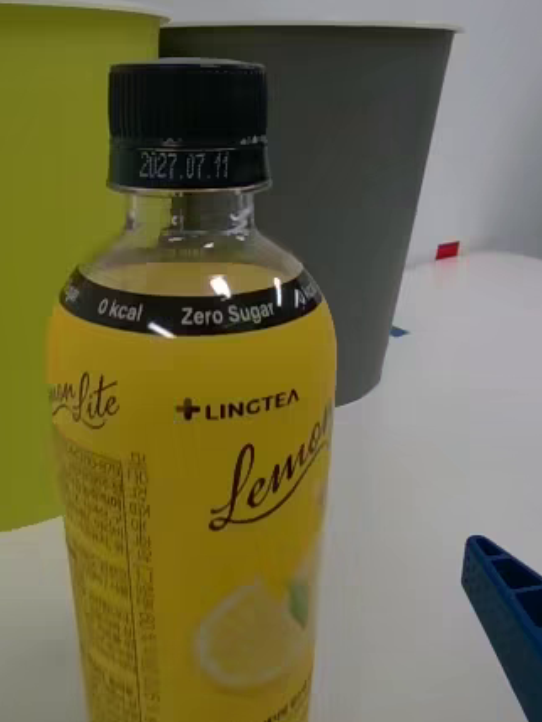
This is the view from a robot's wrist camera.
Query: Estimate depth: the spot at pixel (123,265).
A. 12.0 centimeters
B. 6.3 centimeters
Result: A. 12.0 centimeters
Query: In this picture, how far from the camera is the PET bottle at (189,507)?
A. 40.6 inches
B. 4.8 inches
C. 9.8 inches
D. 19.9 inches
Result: B. 4.8 inches
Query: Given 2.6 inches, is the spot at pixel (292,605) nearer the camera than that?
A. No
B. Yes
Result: A. No
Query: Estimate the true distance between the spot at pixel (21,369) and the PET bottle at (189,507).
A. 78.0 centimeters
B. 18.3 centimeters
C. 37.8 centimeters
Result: B. 18.3 centimeters
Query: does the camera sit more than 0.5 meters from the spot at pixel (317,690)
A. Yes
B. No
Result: B. No
